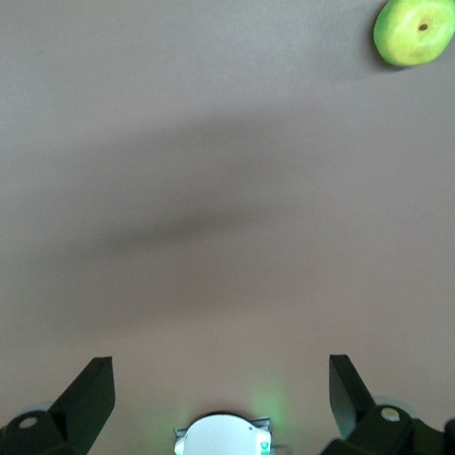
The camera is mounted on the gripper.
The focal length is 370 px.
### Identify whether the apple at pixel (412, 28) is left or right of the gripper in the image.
right

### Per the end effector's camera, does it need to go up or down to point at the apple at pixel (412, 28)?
up

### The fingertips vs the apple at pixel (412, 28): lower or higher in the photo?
lower

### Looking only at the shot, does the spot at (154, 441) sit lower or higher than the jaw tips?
lower

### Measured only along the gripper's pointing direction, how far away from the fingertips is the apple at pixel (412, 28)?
about 25.0 centimeters

